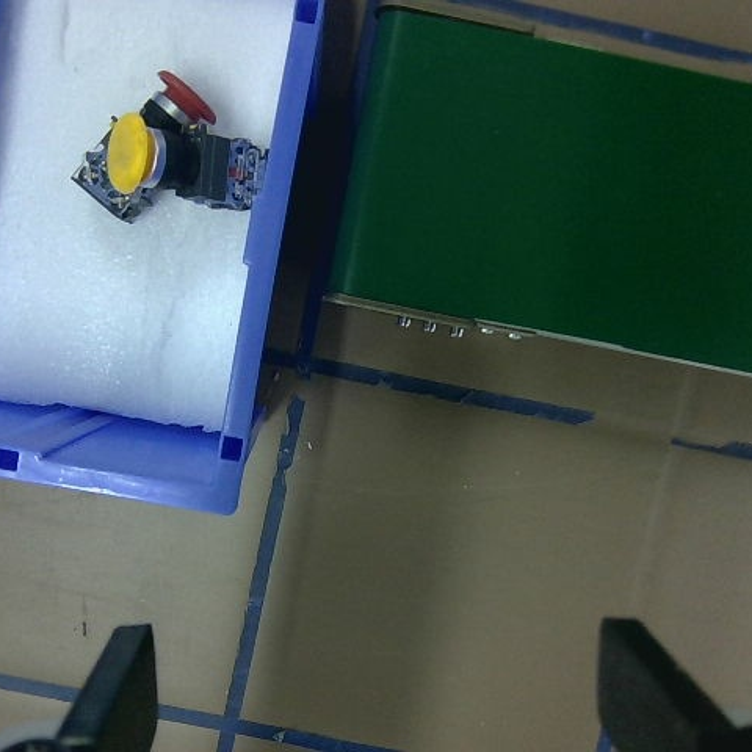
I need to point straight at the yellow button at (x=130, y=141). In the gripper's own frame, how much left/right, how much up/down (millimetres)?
left: 105 millimetres / up: 154 millimetres
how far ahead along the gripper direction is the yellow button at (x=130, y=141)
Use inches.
8.7 inches
